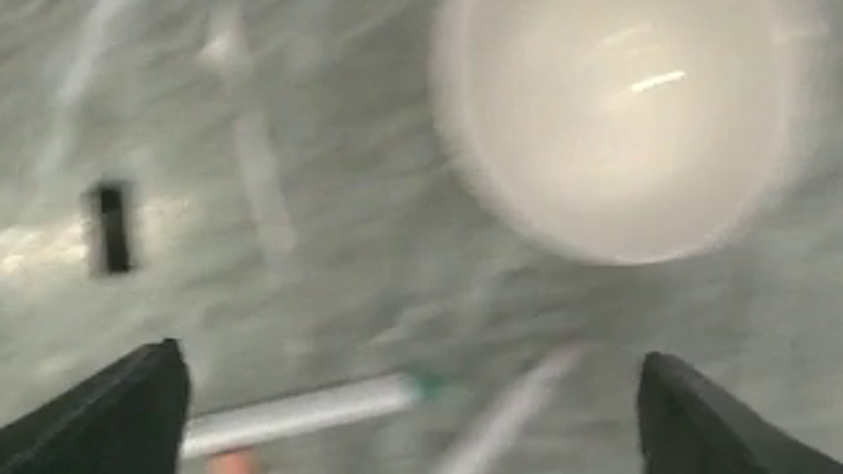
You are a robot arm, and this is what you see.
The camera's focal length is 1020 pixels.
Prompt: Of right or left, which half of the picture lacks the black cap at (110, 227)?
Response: right

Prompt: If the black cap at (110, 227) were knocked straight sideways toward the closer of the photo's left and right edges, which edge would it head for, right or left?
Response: left

